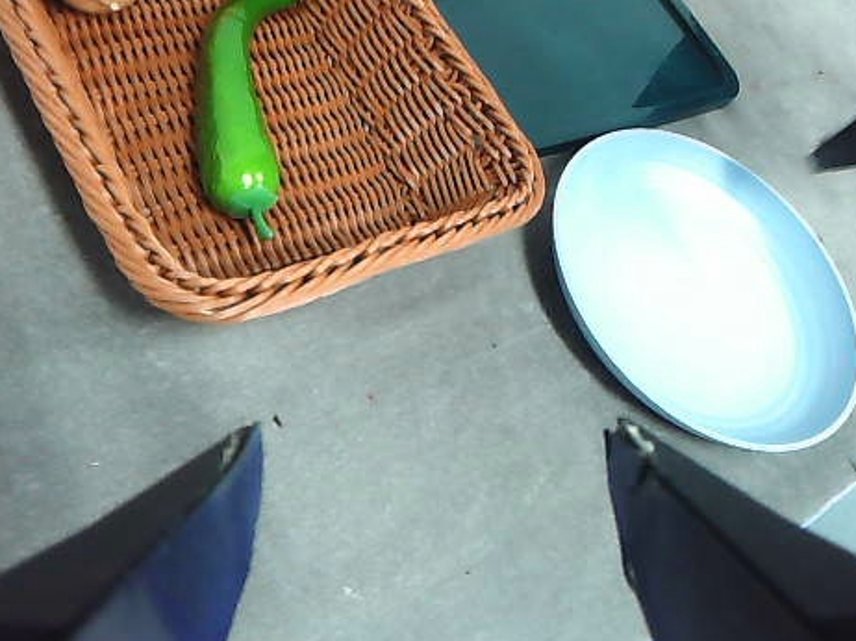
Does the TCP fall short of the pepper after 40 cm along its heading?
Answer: no
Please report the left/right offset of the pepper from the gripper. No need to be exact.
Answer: left: 9 cm
